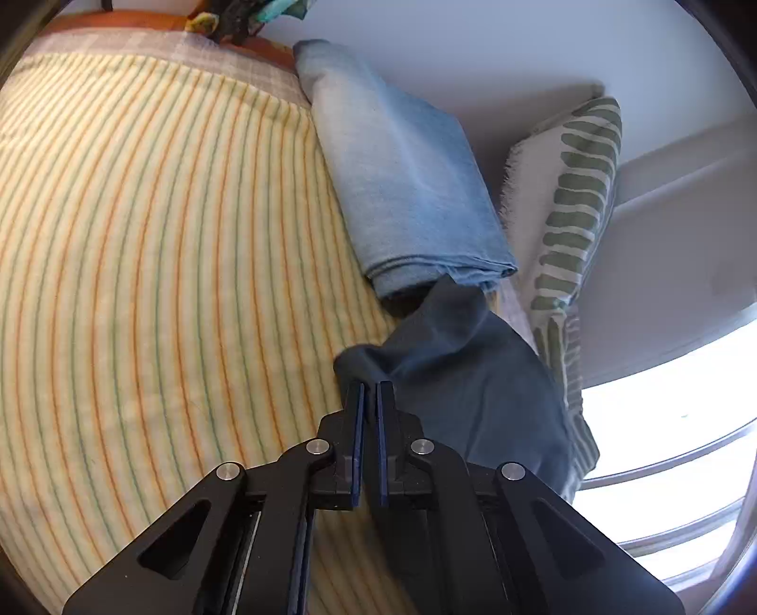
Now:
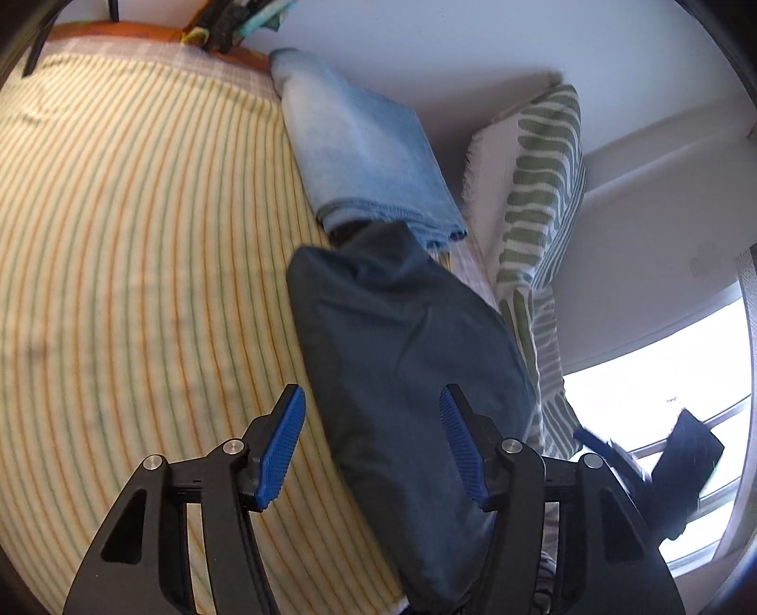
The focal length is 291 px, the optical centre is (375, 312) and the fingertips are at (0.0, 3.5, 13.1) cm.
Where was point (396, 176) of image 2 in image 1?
[450, 207]
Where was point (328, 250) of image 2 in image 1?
[383, 330]
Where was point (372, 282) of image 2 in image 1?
[436, 363]
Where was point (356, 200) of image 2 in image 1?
[419, 255]
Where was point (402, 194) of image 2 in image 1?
[458, 231]
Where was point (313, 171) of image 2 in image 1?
[361, 210]
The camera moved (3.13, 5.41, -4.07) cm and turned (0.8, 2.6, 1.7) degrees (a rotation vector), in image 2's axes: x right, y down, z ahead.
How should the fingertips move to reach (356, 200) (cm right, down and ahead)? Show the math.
In image 1: (419, 255)
Lens distortion: too large to triangulate
Estimated depth ≈ 21.4 cm
Right of the camera ≈ -1.4 cm
Down from the camera ≈ -8.7 cm
Offset = (right, down, depth) − fingertips = (-1.4, -8.7, 21.4) − (0.0, 3.5, 13.1) = (-1.4, -12.2, 8.3) cm
Would closing now pinch that exact spot? no
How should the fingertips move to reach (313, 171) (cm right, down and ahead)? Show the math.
In image 1: (361, 210)
Lens distortion: too large to triangulate
Estimated depth ≈ 20.7 cm
Right of the camera ≈ -4.8 cm
Down from the camera ≈ -11.2 cm
Offset = (right, down, depth) − fingertips = (-4.8, -11.2, 20.7) − (0.0, 3.5, 13.1) = (-4.8, -14.7, 7.6) cm
Would closing now pinch that exact spot? no
